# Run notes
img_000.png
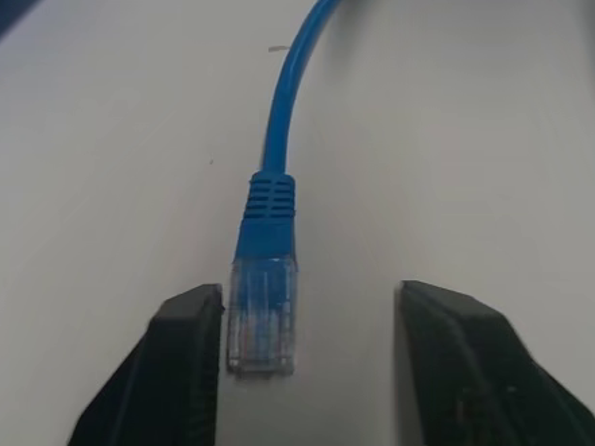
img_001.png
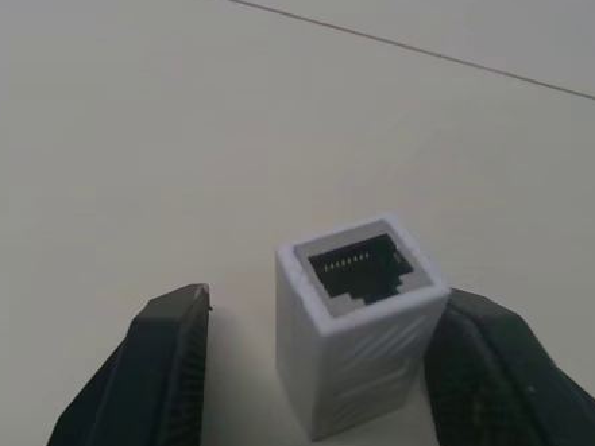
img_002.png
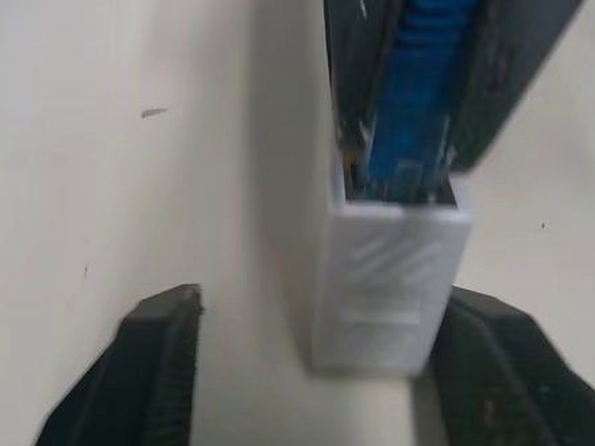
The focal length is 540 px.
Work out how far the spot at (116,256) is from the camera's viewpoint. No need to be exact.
Roughly 10 centimeters from the viewpoint.
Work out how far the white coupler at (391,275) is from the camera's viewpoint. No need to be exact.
7 centimeters from the camera.
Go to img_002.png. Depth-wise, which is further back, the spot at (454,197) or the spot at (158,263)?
That's the spot at (158,263).
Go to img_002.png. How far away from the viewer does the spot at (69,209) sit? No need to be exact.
It's roughly 11 centimeters from the lens.
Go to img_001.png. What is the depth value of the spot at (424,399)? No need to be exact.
The camera is 9 centimeters from the spot at (424,399).
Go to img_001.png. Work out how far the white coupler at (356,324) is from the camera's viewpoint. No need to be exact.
Roughly 7 centimeters from the viewpoint.
